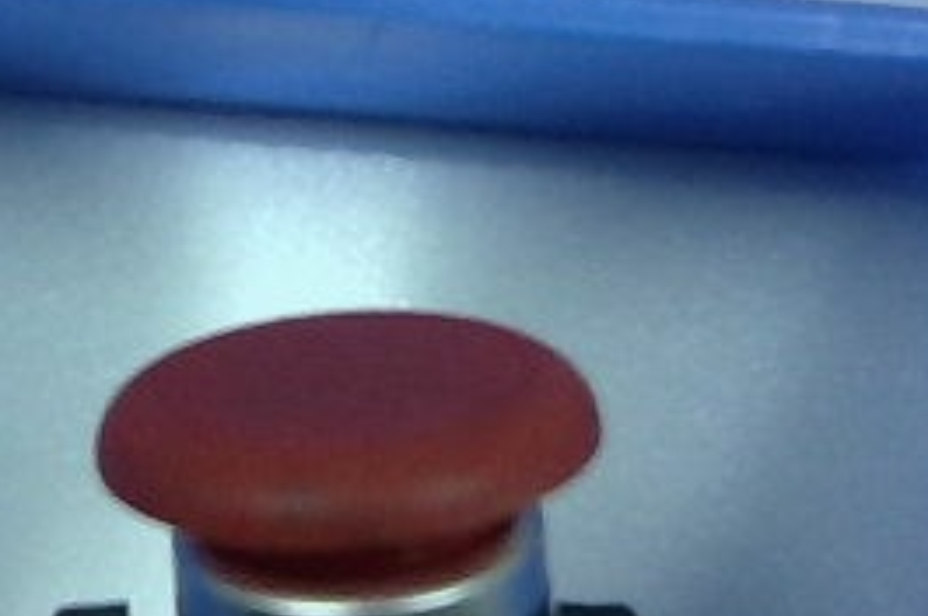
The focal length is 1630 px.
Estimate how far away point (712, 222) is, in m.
0.20
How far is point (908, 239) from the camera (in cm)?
19.6
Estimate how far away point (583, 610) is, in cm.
14.8
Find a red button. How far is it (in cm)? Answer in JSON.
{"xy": [369, 449], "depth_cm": 12.7}
